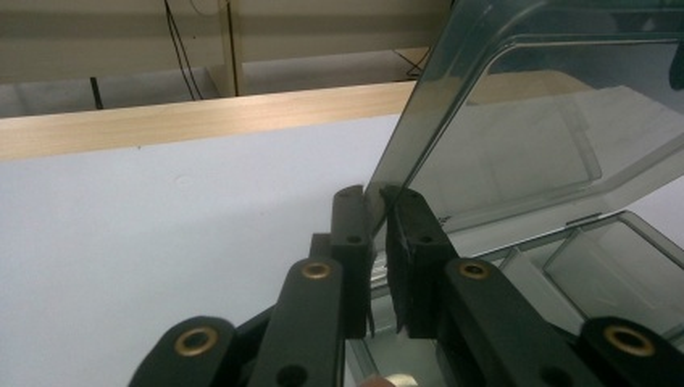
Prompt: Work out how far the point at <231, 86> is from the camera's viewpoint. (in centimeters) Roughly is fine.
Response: About 143 centimeters.

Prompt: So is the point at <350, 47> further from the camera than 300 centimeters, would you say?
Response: No.

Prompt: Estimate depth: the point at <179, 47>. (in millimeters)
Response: 1215 millimeters or so.

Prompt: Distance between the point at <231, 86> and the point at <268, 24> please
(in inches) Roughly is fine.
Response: About 11 inches.

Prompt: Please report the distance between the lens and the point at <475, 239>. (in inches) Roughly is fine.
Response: 7 inches or so.

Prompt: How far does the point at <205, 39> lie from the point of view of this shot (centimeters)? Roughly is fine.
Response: About 125 centimeters.

